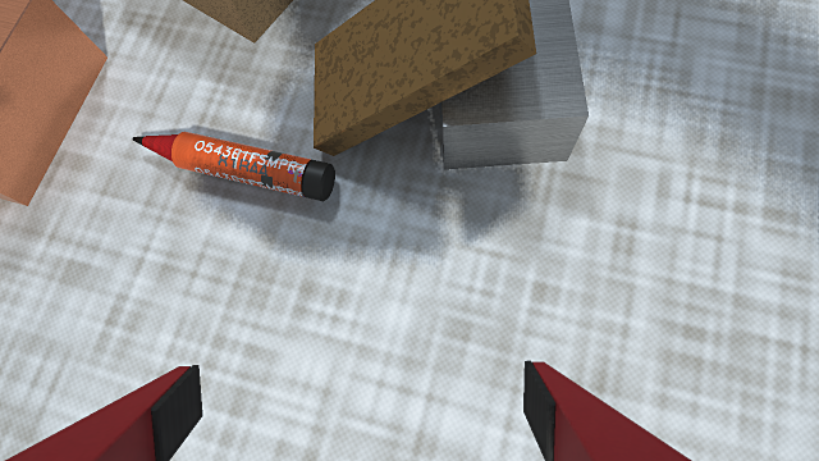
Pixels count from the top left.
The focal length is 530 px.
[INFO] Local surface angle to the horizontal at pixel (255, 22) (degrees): 90
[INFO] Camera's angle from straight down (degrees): 19
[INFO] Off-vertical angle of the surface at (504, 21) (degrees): 52
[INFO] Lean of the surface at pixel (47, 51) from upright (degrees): 0
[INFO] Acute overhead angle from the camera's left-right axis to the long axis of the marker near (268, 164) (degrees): 15
